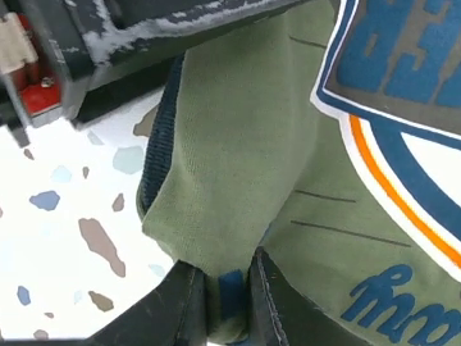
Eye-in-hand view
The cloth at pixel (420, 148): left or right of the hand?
Right
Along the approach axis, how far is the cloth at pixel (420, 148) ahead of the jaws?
3.4 cm
